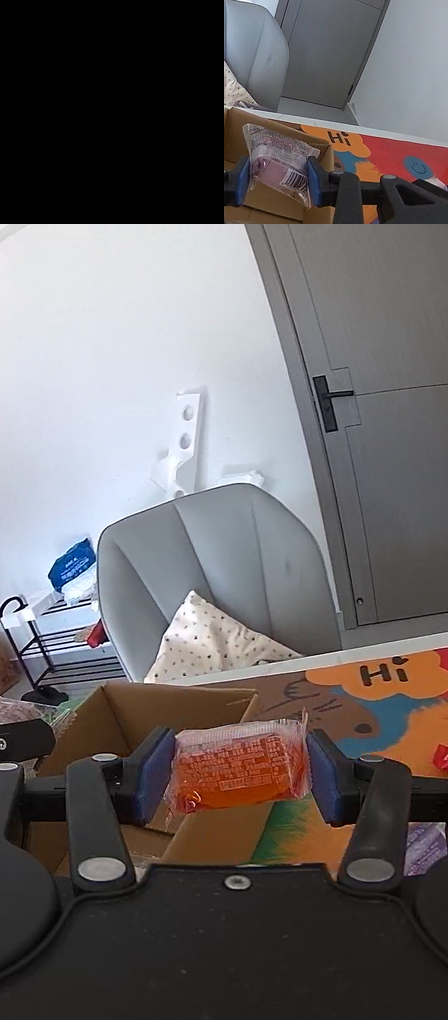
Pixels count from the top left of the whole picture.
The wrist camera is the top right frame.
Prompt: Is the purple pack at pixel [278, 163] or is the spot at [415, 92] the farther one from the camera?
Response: the spot at [415, 92]

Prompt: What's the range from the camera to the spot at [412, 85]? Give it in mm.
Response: approximately 1439 millimeters

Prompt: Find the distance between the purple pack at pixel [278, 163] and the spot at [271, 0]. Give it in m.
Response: approximately 1.699 meters

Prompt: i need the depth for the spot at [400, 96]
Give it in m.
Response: approximately 1.537 meters

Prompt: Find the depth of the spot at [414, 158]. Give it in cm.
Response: approximately 57.5 centimeters

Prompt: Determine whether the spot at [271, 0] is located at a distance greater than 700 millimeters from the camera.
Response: yes

